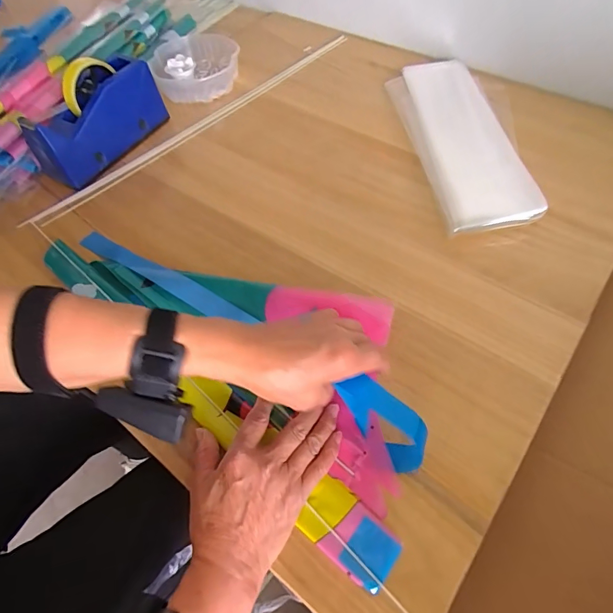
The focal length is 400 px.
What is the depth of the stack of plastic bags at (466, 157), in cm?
57.1
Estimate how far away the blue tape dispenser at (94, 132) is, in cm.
59.4
